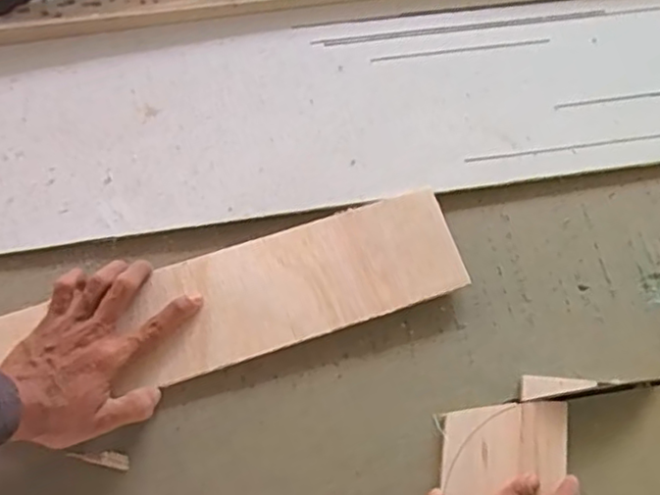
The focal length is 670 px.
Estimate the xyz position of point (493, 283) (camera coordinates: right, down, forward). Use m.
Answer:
(0.147, 0.033, 0.601)

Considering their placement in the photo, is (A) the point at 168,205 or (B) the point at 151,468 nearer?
(B) the point at 151,468

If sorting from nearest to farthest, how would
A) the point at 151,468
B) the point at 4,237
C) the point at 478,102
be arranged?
the point at 151,468, the point at 4,237, the point at 478,102

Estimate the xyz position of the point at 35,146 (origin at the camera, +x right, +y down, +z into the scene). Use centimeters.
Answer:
(-27.3, -9.4, 61.9)

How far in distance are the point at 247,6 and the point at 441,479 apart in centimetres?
47.9

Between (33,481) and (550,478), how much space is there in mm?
414

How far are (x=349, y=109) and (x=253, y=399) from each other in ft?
0.93

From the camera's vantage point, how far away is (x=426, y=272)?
0.58m

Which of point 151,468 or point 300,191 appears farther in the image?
point 300,191

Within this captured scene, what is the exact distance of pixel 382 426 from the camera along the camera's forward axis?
0.55m

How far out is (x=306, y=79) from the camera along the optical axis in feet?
2.13

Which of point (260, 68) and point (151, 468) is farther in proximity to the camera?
point (260, 68)

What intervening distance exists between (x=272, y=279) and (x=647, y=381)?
0.34 metres

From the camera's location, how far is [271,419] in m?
0.55

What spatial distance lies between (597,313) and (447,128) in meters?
0.22

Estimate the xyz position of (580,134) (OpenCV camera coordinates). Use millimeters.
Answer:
(240, -108, 645)

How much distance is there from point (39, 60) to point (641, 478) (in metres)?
0.66

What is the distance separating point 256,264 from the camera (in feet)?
1.93

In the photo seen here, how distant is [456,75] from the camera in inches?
25.86

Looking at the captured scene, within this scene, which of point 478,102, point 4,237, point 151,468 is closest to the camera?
point 151,468

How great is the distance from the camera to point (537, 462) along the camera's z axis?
0.54m

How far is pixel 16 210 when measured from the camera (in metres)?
0.60

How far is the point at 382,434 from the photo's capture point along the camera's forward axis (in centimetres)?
55.1
